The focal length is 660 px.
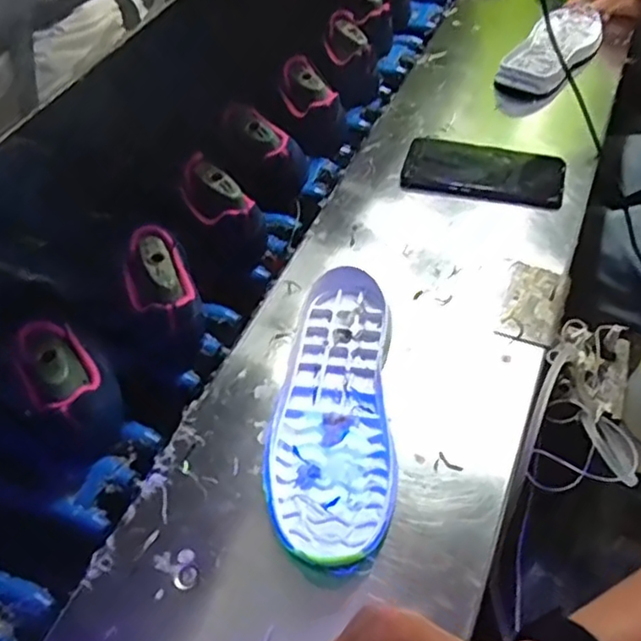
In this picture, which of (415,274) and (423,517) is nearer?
(423,517)

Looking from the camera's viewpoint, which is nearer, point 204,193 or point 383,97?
point 204,193

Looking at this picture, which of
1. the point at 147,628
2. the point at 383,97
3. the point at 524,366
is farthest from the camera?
the point at 383,97

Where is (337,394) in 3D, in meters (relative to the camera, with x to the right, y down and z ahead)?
(0.013, 0.056, 0.497)

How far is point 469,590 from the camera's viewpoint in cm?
41.1

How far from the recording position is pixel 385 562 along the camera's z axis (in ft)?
1.389

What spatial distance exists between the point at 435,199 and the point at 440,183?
0.017m

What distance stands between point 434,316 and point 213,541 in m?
0.255

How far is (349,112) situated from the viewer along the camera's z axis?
2.698ft

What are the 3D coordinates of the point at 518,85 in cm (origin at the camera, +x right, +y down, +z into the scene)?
(22.9, -27.2, 76.0)

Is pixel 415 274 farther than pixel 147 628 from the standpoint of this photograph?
Yes

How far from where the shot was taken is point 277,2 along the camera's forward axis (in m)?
0.825

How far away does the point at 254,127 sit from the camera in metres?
0.689

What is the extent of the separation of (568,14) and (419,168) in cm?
38.2

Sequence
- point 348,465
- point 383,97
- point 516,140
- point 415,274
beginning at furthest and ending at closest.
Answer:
point 383,97
point 516,140
point 415,274
point 348,465

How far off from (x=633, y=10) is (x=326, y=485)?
0.765m

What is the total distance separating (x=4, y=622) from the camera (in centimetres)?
45.1

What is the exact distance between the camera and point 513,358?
0.528 metres

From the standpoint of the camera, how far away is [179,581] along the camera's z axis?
428mm

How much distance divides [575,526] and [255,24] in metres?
0.966

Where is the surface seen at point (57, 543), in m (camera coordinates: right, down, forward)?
(-0.195, 0.166, 0.488)

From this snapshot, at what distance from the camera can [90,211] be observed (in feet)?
2.750

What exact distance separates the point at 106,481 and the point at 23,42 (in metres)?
0.700
